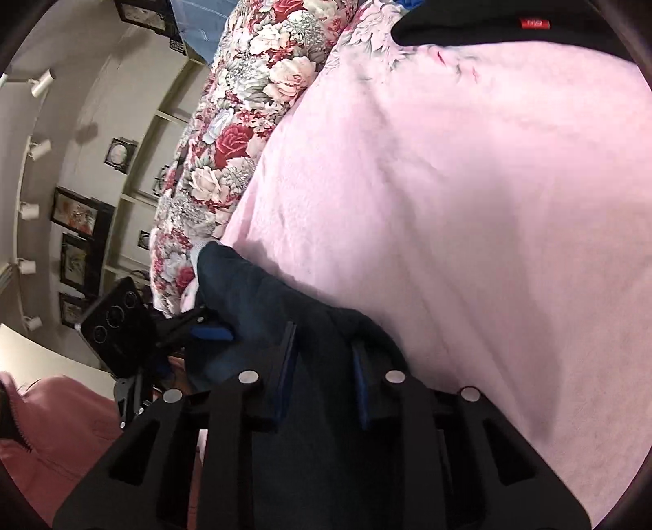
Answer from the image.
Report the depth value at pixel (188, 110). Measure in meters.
The depth is 1.762 m.
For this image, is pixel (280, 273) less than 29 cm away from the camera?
yes
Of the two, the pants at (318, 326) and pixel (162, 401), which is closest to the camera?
Pixel (162, 401) is in front.
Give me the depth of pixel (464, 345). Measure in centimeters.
Roughly 8.2 cm.
